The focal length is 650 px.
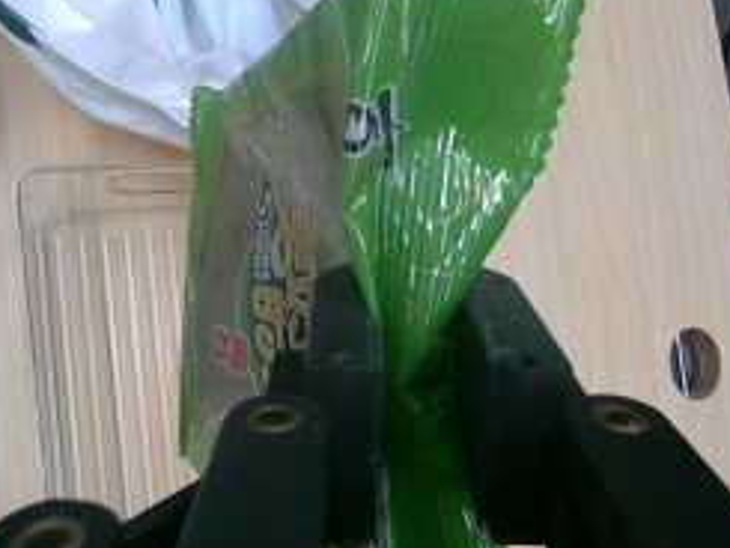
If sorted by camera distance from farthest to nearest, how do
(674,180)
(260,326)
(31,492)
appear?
(674,180) → (31,492) → (260,326)

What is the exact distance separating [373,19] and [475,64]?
13 millimetres

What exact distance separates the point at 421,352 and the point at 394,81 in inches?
1.35

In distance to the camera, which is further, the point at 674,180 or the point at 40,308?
the point at 674,180

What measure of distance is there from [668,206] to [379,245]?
17.07 inches

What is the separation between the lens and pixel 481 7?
0.230ft

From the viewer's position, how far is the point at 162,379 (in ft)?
1.03

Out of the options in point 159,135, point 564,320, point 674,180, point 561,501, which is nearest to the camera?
point 561,501

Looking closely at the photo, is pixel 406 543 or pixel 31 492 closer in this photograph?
pixel 406 543

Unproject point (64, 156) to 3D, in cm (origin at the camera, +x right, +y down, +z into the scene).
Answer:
(-14.4, -5.6, 30.7)

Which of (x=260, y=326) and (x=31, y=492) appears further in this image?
(x=31, y=492)

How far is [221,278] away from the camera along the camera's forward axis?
0.532ft

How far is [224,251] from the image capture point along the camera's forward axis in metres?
0.16

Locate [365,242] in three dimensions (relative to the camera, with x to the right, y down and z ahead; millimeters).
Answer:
(0, -4, 80)

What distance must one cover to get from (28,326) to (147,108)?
0.12 meters

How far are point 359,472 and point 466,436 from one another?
16mm

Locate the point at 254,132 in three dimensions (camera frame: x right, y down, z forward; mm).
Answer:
(-24, -30, 138)

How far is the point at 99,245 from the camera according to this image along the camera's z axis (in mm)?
309

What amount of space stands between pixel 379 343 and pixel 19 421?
26.7 centimetres

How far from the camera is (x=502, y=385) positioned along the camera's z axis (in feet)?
0.24

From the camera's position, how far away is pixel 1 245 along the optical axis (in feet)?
0.96

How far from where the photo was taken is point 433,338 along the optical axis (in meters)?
0.09

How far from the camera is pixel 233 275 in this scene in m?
0.15
